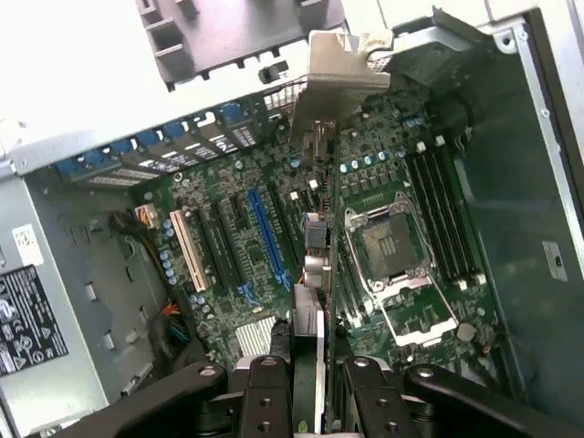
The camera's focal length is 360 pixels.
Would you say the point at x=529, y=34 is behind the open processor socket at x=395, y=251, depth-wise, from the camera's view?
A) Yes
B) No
B)

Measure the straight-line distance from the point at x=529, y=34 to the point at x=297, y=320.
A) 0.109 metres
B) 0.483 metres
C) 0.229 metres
C)

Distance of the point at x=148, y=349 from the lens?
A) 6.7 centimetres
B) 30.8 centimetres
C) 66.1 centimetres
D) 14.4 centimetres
B)

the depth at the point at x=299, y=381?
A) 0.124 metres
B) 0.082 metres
A)

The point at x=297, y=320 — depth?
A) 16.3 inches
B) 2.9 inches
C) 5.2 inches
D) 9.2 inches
C)

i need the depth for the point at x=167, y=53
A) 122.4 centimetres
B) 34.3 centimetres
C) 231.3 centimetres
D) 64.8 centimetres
B)

